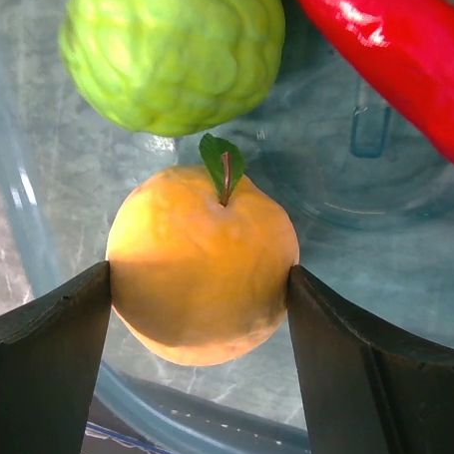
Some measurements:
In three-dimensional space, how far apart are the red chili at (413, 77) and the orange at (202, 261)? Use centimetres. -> They're about 8.3 cm apart.
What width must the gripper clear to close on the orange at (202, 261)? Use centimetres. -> About 7.0 cm, judging by the image.
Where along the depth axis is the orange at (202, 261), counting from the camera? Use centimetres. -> 12.5 cm.
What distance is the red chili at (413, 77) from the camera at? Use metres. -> Depth: 0.113 m.
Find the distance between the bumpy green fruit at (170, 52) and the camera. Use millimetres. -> It's 108 mm away.
